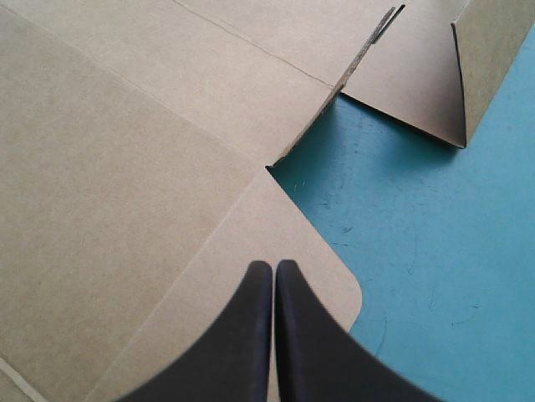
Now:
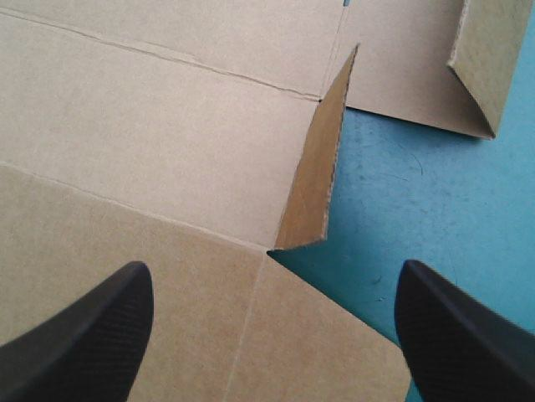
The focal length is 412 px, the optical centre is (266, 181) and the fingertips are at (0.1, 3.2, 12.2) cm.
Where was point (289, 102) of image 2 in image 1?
[315, 85]
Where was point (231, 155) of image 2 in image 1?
[259, 100]
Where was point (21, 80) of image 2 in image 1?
[113, 7]
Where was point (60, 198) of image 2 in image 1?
[106, 80]
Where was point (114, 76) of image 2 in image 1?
[187, 29]
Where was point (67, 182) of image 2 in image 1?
[118, 72]
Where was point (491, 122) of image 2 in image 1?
[468, 121]
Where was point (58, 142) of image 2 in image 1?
[124, 48]
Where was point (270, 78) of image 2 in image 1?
[305, 68]
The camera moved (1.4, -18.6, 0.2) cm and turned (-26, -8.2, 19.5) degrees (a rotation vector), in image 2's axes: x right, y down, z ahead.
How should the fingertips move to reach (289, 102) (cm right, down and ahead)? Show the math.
In image 1: (315, 85)
Lens distortion: small
Without the rotation = (315, 85) rotated by (26, 8.2, -19.5) degrees = (314, -184)
Parallax in y = -184 − 102 = -286 px
Pixels from centre = -184 − 181 = -365 px
Depth = (focal length × move down − pixels from centre × move ahead) ÷ parallax = (412 × (-18.6) − (-365) × 0.2) ÷ (-286) = (-7663.2 − (-73)) ÷ (-286) = -7590.2 ÷ (-286) = 26.5 cm
Right of the camera = (x − centre x) × depth ÷ focal length = (289 − 266) × 26.5 ÷ 412 = 1.5 cm
Down from the camera = (y − centre y) × depth ÷ focal length = (102 − 181) × 26.5 ÷ 412 = -5.1 cm
From the fingertips = (right, down, depth) − fingertips = (1.5, -5.1, 26.5) − (0.1, 3.2, 12.2) = (1.4, -8.3, 14.3) cm
Would the fingertips close on that exact spot? no
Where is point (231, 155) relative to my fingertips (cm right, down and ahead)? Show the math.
In image 1: (259, 100)
Lens distortion: small
Without the rotation = (259, 100) rotated by (26, 8.2, -19.5) degrees = (253, -129)
Parallax in y = -129 − 155 = -284 px
Pixels from centre = -129 − 181 = -310 px
Depth = (focal length × move down − pixels from centre × move ahead) ÷ parallax = (412 × (-18.6) − (-310) × 0.2) ÷ (-284) = (-7663.2 − (-62)) ÷ (-284) = -7601.2 ÷ (-284) = 26.8 cm
Right of the camera = (x − centre x) × depth ÷ focal length = (231 − 266) × 26.8 ÷ 412 = -2.3 cm
Down from the camera = (y − centre y) × depth ÷ focal length = (155 − 181) × 26.8 ÷ 412 = -1.7 cm
From the fingertips = (right, down, depth) − fingertips = (-2.3, -1.7, 26.8) − (0.1, 3.2, 12.2) = (-2.4, -4.9, 14.6) cm
Would the fingertips close on that exact spot? no
